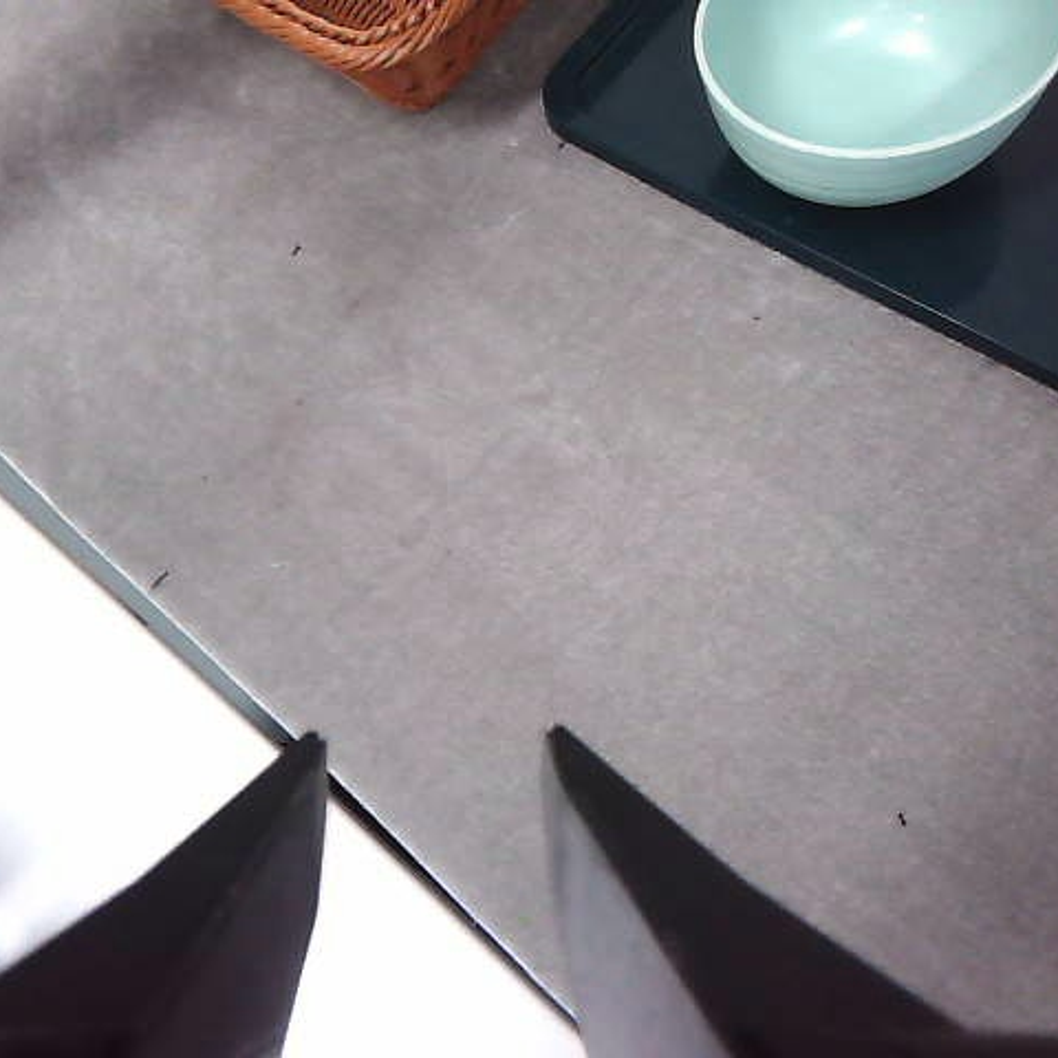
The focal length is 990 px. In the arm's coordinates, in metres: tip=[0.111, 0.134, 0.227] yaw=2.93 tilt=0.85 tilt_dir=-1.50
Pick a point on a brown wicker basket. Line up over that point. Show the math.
Brown wicker basket: pixel (404, 49)
Where the gripper would land: (633, 904)
Offset right in the image ≈ -0.056 m
Offset up in the image ≈ 0.302 m
Image right, in the arm's axes = (cos(yaw), sin(yaw)) = (cos(2.93), sin(2.93)) = (-0.978, 0.210)
Image up, in the arm's axes = (-sin(yaw), cos(yaw)) = (-0.210, -0.978)
Move = offset right × image right + offset up × image up = -0.056 × (-0.978, 0.210) + 0.302 × (-0.210, -0.978) = (-0.009, -0.307) m
Target = tip + move = (0.111, 0.134) + (-0.009, -0.307) = (0.102, -0.173) m
Length of the move = √((-0.009)² + (-0.307)²) = 0.307 m
Lined up already (within 0.02 m)? 0.307 ≥ 0.02, so no
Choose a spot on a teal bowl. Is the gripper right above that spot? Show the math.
Teal bowl: pixel (849, 100)
Where the gripper would land: (633, 904)
Offset right in the image ≈ 0.105 m
Offset up in the image ≈ 0.291 m
Image right, in the arm's axes = (cos(yaw), sin(yaw)) = (cos(2.93), sin(2.93)) = (-0.978, 0.210)
Image up, in the arm's axes = (-sin(yaw), cos(yaw)) = (-0.210, -0.978)
Move = offset right × image right + offset up × image up = 0.105 × (-0.978, 0.210) + 0.291 × (-0.210, -0.978) = (-0.164, -0.263) m
Target = tip + move = (0.111, 0.134) + (-0.164, -0.263) = (-0.053, -0.129) m
Length of the move = √((-0.164)² + (-0.263)²) = 0.310 m
Lined up (within 0.02 m)? 0.310 ≥ 0.02, so no
